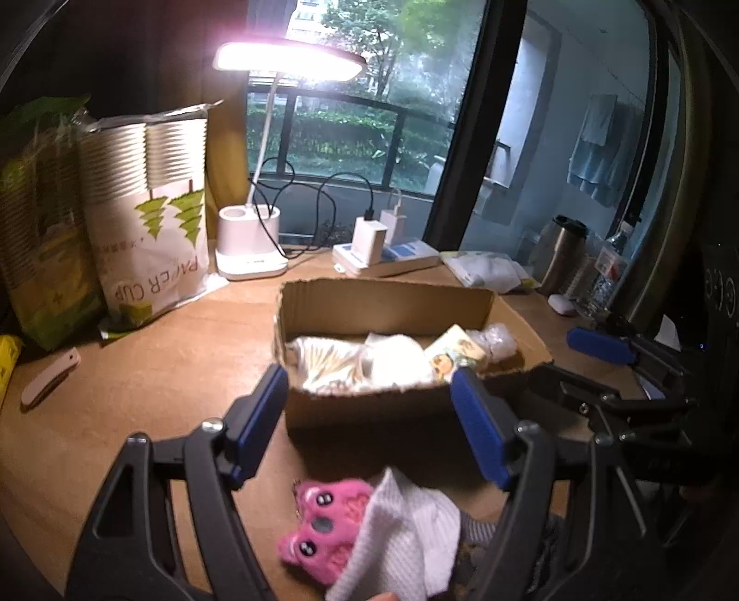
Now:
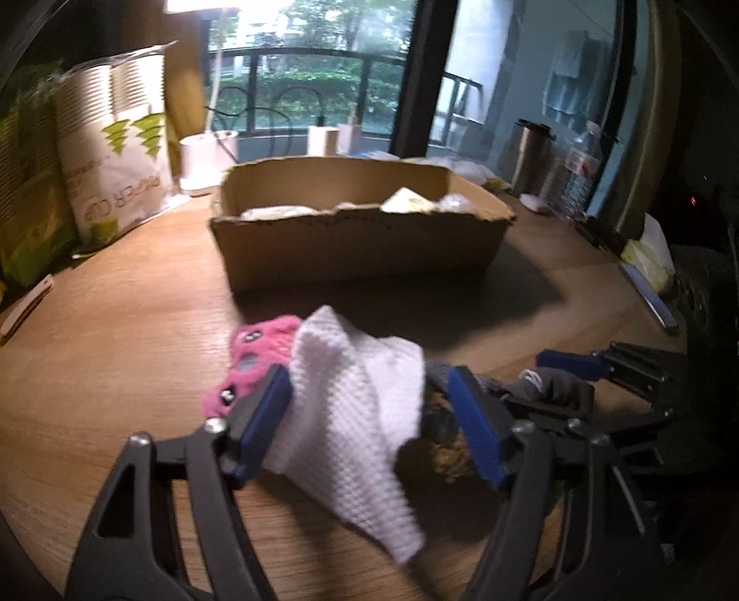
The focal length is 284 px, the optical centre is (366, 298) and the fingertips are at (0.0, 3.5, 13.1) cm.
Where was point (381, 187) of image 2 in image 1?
[427, 310]
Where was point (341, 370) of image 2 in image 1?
[399, 533]
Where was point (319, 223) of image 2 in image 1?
[385, 395]
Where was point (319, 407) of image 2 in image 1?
[378, 556]
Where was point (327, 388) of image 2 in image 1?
[386, 543]
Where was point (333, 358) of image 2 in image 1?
[394, 524]
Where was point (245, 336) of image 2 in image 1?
[316, 495]
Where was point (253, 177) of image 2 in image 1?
[305, 295]
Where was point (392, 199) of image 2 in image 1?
[442, 338]
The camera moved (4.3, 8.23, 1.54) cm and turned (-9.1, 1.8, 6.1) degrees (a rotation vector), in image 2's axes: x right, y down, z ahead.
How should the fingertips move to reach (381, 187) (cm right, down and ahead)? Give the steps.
In image 1: (427, 310)
Lens distortion: too large to triangulate
Depth by eye ~ 30.6 cm
Right of the camera ~ 1.6 cm
Down from the camera ~ -12.7 cm
From the fingertips = (right, down, depth) - fingertips = (1.6, -12.7, 30.6) - (0.0, 3.5, 13.1) = (1.6, -16.2, 17.5) cm
Between the fingers? no
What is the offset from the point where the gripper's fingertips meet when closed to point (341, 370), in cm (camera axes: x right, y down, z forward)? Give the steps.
In image 1: (399, 533)
Lens distortion: too large to triangulate
Depth by eye ~ 13.3 cm
Right of the camera = (x - centre x) * depth / focal length = (341 - 366) * 13.3 / 284 = -1.2 cm
Down from the camera = (y - centre y) * depth / focal length = (370 - 298) * 13.3 / 284 = 3.4 cm
From the fingertips = (right, down, depth) - fingertips = (-1.2, 3.4, 13.3) - (0.0, 3.5, 13.1) = (-1.2, -0.1, 0.2) cm
Between the fingers? yes
